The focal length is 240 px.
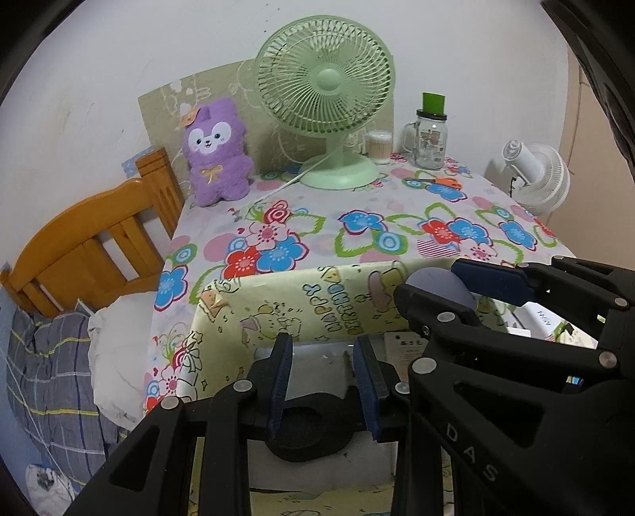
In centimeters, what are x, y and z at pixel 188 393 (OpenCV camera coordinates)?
(-7.2, 6.4, 10.9)

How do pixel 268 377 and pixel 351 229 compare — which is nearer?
pixel 268 377

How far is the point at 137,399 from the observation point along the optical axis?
0.828 ft

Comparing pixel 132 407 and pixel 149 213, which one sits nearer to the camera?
pixel 132 407

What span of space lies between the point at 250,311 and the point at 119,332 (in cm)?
35.8

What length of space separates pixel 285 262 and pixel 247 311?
5.70 inches

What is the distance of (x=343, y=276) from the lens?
6.32 inches

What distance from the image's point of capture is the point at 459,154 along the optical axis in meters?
0.636

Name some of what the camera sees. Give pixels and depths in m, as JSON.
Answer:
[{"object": "yellow cartoon-print box", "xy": [318, 314], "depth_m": 0.180}]

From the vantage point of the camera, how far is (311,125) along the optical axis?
0.330 meters

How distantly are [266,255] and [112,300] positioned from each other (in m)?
0.630

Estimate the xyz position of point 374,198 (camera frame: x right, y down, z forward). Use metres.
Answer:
(0.095, -0.140, 0.409)

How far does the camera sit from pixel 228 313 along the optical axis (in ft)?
0.556

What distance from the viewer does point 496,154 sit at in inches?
25.76

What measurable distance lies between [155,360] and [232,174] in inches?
13.89

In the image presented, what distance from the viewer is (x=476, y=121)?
549 mm

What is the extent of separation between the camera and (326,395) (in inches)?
7.12

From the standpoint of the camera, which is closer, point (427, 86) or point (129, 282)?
point (427, 86)
